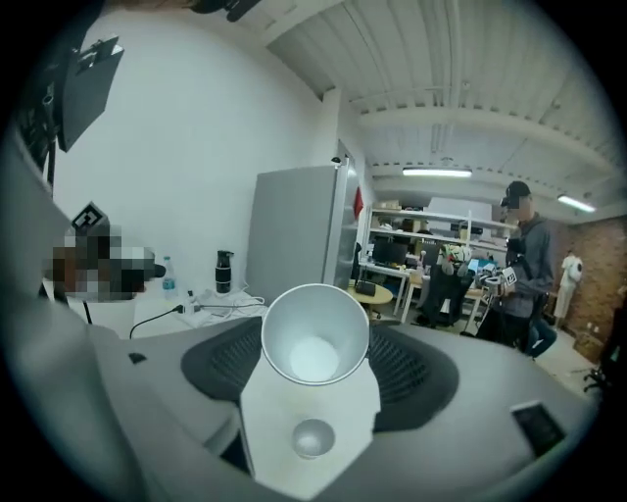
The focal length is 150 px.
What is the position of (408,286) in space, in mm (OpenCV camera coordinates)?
(1761, 729, 2465)

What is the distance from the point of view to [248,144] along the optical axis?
82.5 centimetres

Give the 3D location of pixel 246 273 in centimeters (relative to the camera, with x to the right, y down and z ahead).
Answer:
(-43.1, 16.0, 88.7)

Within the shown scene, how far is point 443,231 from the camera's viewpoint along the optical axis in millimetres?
2511

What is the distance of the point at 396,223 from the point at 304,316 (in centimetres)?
362.6

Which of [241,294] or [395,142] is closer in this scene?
[241,294]

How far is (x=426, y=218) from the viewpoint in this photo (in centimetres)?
266.0

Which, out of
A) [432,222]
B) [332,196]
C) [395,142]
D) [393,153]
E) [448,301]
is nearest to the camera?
[332,196]

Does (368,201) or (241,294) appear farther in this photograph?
(368,201)

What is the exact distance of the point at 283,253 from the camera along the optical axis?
0.750 m

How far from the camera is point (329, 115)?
1.278 m

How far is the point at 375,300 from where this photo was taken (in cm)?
115.6

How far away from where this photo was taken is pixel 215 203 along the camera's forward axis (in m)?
0.738

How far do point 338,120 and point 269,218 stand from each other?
4.417ft

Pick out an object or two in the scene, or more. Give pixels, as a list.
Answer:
- white cup [313, 338]

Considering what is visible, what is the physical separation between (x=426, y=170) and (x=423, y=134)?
0.579m

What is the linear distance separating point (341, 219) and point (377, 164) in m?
3.289

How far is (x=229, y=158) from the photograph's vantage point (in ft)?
2.470
